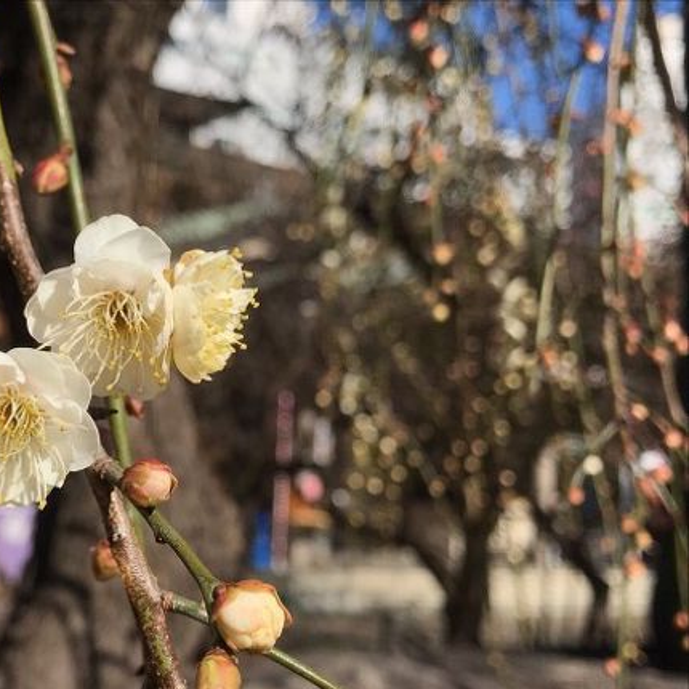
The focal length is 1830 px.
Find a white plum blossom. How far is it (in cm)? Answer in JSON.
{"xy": [109, 308], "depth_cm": 25.7}
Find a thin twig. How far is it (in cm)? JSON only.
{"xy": [297, 668], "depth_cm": 23.4}
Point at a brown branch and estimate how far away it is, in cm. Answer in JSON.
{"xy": [4, 175], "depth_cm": 26.3}
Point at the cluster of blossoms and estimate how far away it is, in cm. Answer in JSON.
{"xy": [72, 366], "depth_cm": 25.0}
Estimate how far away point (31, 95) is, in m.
0.597
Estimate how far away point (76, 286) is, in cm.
25.3
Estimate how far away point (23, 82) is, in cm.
60.0
